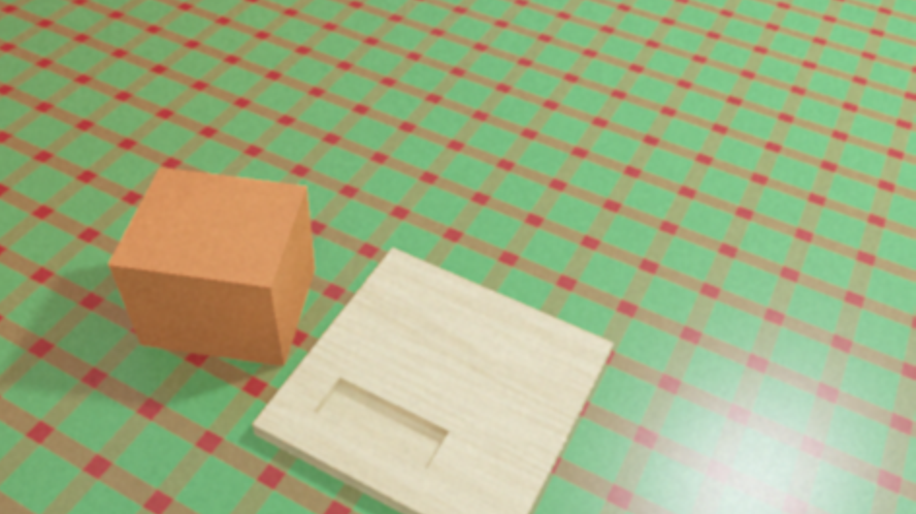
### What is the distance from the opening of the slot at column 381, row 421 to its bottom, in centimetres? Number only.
0.7

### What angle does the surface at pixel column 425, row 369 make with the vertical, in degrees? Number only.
90

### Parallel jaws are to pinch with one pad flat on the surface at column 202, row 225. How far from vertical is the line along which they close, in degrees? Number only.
0

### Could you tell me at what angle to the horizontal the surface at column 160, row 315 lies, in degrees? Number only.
90

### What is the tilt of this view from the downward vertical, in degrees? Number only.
43

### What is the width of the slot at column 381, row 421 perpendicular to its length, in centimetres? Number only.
2.3

